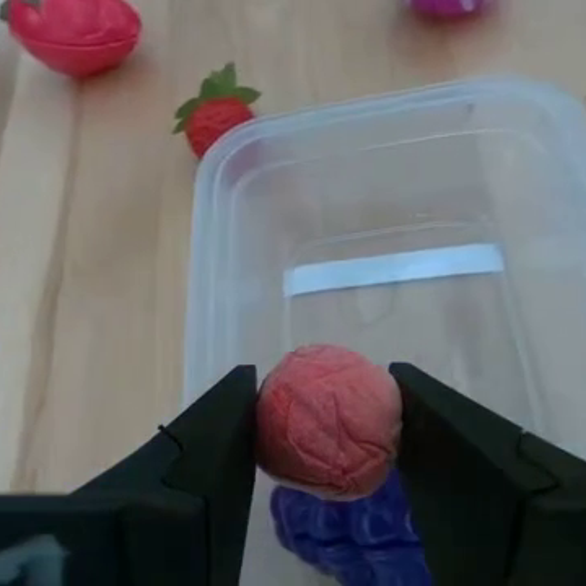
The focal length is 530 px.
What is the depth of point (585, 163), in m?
0.15
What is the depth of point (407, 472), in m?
0.09
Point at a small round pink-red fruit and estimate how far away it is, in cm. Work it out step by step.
Position in the image: (327, 401)
Endpoints: (306, 489), (351, 352)
Size in pixels = sqrt((351 - 306)**2 + (489 - 352)**2) = 144 px
Physical size ~ 2.5 cm
Distance from the camera = focal length * physical size / size in pixels = 530 * 2.5 / 144 = 9.2 cm
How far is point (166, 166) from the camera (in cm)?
25.1
